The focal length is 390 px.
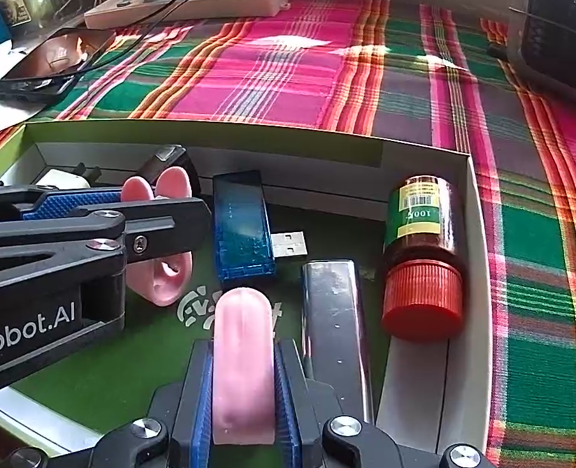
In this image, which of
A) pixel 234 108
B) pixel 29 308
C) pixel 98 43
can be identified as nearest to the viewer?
pixel 29 308

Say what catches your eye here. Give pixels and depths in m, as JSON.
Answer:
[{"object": "silver bar", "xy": [332, 324], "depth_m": 0.130}]

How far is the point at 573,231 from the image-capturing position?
169 mm

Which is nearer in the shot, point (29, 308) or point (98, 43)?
point (29, 308)

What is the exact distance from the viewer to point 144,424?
0.07 m

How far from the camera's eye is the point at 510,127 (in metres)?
0.23

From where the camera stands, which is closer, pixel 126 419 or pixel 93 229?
pixel 93 229

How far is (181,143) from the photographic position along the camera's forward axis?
17.9cm

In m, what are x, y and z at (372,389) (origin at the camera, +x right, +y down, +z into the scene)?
(0.029, 0.050, 0.120)

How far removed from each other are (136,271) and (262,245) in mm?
47

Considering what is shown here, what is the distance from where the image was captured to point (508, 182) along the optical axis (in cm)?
19.4

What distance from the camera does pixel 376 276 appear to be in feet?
0.50

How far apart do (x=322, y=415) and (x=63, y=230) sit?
0.238ft

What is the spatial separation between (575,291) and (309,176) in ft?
0.45

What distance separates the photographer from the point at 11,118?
252 mm

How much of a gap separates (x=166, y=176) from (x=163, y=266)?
0.03 metres

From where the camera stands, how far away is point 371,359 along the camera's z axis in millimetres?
131

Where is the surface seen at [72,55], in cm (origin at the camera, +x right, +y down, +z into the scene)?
(-20.8, -18.4, 32.0)
